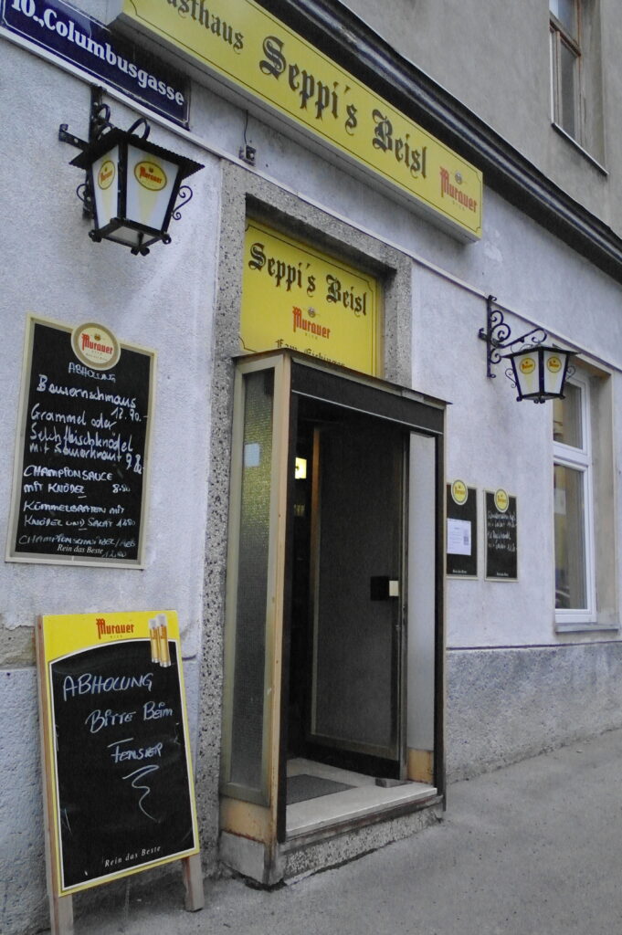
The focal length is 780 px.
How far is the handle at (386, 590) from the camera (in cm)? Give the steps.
Edges: (369, 589), (400, 589)
Actual size ≈ 18.5 cm
Size in pixels = 400 − 369 = 31 px
Distance from the camera = focal length × actual size / size in pixels = 780 × 18.5 / 31 = 465.5 cm
